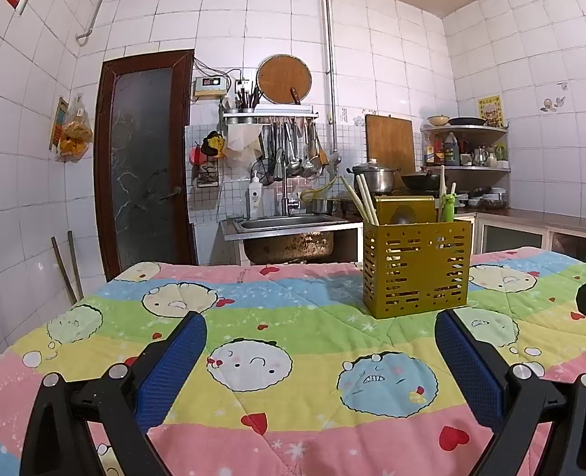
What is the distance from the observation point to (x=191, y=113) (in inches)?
59.39

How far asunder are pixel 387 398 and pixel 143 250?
1715 millimetres

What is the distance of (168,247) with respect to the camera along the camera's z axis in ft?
5.312

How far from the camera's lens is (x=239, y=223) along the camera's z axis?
1460 mm

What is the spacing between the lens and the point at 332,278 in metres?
0.510

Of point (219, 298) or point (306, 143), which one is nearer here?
point (219, 298)

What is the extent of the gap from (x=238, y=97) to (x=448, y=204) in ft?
4.941

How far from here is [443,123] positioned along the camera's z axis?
5.965ft

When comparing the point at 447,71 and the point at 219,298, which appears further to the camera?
the point at 447,71

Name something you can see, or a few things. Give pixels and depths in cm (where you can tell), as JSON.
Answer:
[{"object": "dark door", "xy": [143, 159], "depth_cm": 149.1}, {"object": "mustard-yellow slotted utensil holder", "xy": [417, 267], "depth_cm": 35.0}, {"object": "quilt-covered table", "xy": [273, 399], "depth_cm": 22.0}, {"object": "steel sink", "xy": [289, 223]}]

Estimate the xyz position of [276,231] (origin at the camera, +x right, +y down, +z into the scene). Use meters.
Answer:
(-0.068, -0.026, 1.166)

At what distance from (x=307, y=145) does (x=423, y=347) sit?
1584mm

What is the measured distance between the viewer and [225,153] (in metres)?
1.481

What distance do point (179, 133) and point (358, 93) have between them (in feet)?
4.114

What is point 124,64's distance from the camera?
1309 millimetres

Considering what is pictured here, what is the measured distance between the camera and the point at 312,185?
1748 millimetres

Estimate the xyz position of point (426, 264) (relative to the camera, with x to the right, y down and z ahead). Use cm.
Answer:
(18.1, 3.6, 34.9)

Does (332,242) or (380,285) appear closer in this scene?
(380,285)
